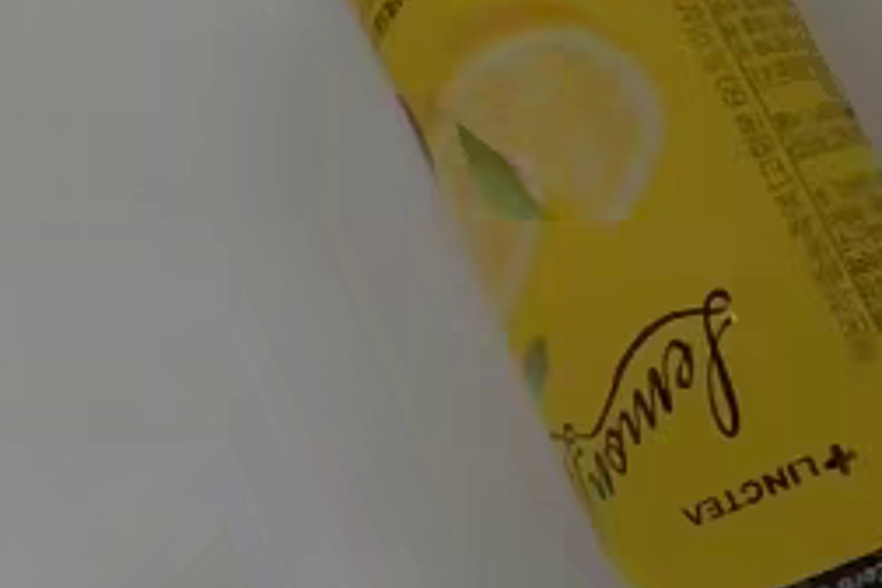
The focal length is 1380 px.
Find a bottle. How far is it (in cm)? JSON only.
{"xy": [701, 278], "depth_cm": 18.6}
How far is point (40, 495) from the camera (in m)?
0.32
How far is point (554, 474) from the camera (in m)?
0.26
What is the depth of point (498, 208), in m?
0.20
